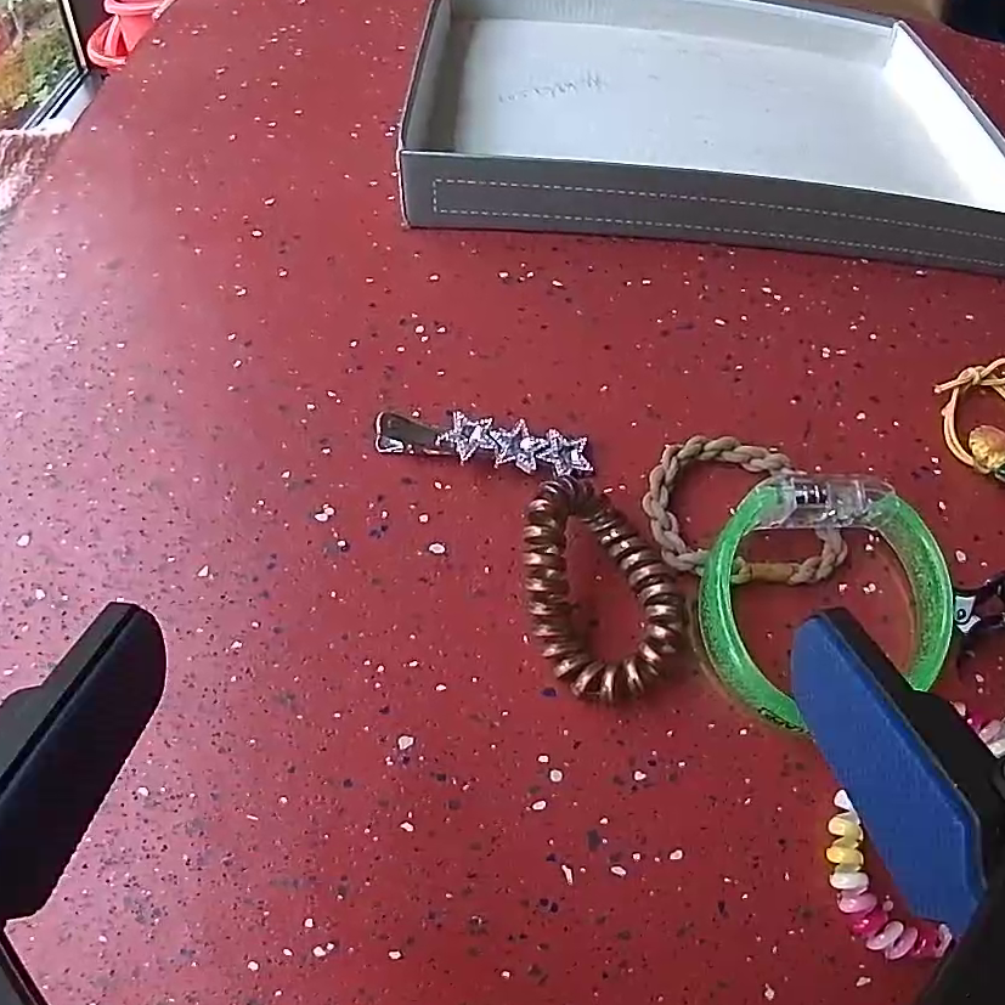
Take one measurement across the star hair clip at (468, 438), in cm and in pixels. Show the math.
Physical size ≈ 6.4 cm
Edge pixels: (375, 425), (593, 457)
Apparent size = √((593 − 375)² + (457 − 425)²) = 220 px
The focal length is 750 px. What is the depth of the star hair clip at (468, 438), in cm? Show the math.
Depth = focal length × physical size / apparent size = 750 × 6.4 / 220 = 21.8 cm
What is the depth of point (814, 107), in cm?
35.4
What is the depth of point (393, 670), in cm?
18.1
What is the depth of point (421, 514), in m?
0.21
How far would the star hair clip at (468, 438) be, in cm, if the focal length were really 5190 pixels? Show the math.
Depth = focal length × physical size / apparent size = 5190 × 6.4 / 220 = 151.0 cm
